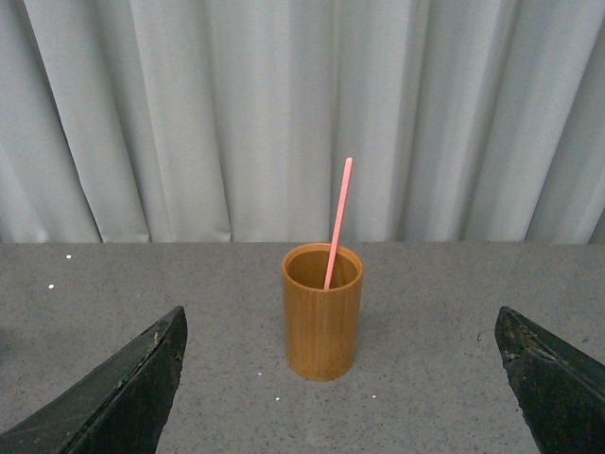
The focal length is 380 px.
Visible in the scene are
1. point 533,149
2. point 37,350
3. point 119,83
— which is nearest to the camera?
point 37,350

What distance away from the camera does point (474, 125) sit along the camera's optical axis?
56.6cm

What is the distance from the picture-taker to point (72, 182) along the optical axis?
599mm

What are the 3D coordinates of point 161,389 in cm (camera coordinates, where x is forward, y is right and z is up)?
(8.4, -3.2, -3.6)

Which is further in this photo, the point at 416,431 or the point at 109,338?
the point at 109,338

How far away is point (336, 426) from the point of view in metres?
0.368

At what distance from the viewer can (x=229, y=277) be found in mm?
570

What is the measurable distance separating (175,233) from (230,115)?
0.731ft

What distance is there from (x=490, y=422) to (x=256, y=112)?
1.587 feet

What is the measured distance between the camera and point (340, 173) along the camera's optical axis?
63.3cm

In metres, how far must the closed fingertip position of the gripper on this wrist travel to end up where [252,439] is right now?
0.316

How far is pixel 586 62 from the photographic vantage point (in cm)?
52.0

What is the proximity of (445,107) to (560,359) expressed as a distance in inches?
22.69

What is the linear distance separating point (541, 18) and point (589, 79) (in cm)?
12.4

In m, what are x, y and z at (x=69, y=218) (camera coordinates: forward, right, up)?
(0.633, -0.396, 0.022)

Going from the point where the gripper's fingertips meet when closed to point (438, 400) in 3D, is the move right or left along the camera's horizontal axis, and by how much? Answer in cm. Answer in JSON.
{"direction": "right", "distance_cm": 13.4}

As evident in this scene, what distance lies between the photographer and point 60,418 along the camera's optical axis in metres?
0.062

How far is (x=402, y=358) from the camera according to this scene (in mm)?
438

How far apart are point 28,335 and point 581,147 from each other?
0.854 meters

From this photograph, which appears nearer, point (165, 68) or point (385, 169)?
point (165, 68)

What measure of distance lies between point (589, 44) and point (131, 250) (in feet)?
2.448

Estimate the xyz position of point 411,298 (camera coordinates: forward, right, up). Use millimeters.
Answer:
(530, 153, -94)

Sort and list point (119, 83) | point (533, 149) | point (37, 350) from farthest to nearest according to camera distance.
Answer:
point (533, 149), point (119, 83), point (37, 350)

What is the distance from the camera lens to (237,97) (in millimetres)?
556

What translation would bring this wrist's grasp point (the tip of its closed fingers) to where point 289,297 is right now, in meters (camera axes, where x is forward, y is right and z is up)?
(0.272, -0.021, -0.042)

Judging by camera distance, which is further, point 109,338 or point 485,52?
point 485,52

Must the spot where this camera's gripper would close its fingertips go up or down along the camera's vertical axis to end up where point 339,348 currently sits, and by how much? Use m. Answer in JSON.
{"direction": "down", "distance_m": 0.099}
